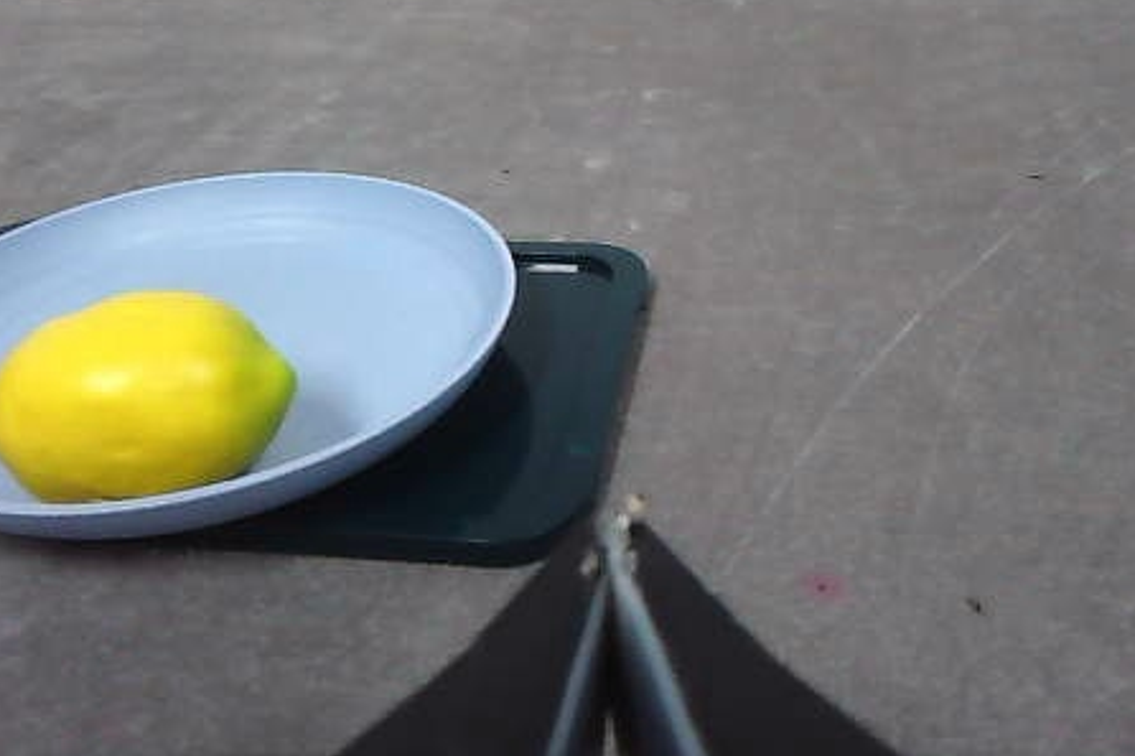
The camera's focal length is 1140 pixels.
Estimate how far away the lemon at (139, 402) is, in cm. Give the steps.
True span ≈ 5.4 cm
Edges: (120, 296), (155, 491)
Span in pixels = √((155 − 120)² + (491 − 296)²) = 198 px
Distance = focal length × true span / span in pixels = 1140 × 5.4 / 198 = 31.1 cm
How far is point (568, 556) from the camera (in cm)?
11.8
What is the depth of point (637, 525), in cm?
13.5
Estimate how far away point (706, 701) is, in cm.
8.9
